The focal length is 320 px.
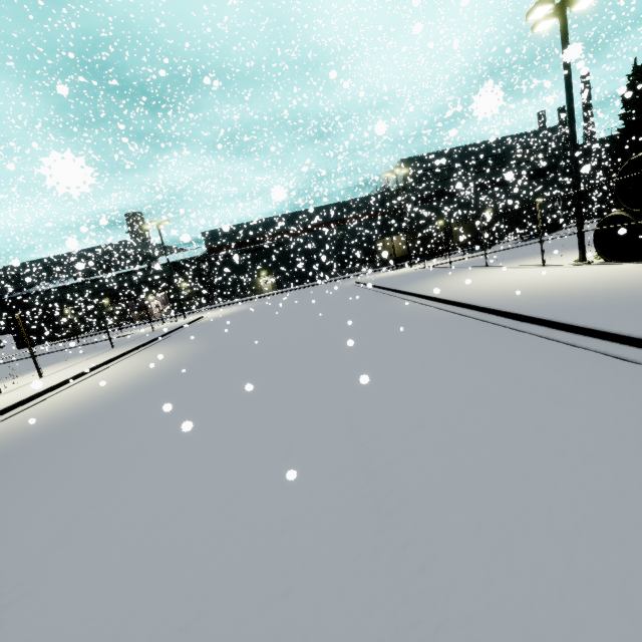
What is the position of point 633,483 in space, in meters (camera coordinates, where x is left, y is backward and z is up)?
(-2.77, -2.84, -1.44)

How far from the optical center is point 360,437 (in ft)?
14.8

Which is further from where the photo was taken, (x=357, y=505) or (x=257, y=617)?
(x=357, y=505)

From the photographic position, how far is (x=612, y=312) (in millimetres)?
6559

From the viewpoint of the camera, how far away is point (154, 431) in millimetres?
6391

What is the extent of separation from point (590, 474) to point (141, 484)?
542cm

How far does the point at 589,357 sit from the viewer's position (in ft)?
17.7

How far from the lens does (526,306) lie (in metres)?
8.48

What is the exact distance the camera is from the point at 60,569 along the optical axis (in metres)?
3.35

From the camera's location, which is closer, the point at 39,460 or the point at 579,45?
the point at 579,45

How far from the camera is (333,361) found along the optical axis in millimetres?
8344

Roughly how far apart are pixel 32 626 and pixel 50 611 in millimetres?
131

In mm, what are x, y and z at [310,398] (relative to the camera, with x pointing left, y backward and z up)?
(207, -6297, -1525)

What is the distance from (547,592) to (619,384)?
355 cm

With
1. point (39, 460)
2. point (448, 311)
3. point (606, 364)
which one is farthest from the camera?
point (448, 311)

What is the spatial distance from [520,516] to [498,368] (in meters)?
3.42

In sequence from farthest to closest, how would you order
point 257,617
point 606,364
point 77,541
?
1. point 606,364
2. point 77,541
3. point 257,617

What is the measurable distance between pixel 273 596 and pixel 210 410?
473cm

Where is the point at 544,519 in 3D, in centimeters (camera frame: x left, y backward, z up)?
(-188, -271, -167)

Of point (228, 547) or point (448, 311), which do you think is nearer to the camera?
point (228, 547)

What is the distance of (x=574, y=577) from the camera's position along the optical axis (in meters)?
2.22

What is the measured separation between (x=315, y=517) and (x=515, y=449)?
7.62ft

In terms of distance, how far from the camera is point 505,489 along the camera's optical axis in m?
3.09
